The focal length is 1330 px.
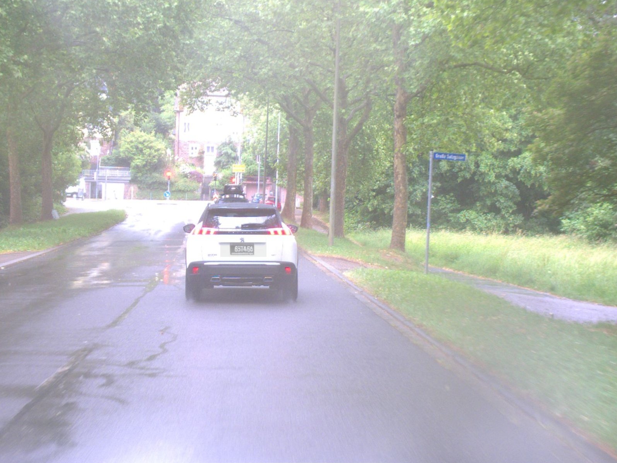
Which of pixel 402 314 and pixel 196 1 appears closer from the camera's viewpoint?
pixel 402 314

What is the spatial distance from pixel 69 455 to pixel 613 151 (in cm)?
2188

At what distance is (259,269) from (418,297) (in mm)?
2455

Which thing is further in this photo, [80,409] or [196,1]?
[196,1]

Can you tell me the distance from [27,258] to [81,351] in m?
20.0

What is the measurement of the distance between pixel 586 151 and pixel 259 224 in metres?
10.9

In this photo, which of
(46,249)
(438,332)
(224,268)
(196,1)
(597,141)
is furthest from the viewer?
(196,1)

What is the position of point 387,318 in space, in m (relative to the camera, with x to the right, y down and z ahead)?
(1.05, 1.14, 17.49)

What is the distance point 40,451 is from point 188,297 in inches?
461

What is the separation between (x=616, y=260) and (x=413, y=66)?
1100 cm

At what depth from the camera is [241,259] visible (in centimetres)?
1974

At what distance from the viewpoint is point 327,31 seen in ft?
166

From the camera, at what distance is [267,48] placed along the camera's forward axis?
5519 centimetres

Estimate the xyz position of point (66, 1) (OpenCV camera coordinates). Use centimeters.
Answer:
(-773, -727, 4213)

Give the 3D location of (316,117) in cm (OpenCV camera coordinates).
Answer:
(40, -574, 6728)

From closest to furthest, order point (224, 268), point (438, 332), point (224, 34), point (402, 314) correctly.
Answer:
point (438, 332), point (402, 314), point (224, 268), point (224, 34)

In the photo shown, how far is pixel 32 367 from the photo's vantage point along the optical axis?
1188 cm

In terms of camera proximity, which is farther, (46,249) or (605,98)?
(46,249)

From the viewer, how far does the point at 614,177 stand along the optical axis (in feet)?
89.5

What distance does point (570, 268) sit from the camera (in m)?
45.6

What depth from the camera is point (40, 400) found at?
9.95m

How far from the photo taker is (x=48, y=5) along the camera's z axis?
41.7 m

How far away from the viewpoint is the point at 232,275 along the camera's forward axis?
1976 centimetres
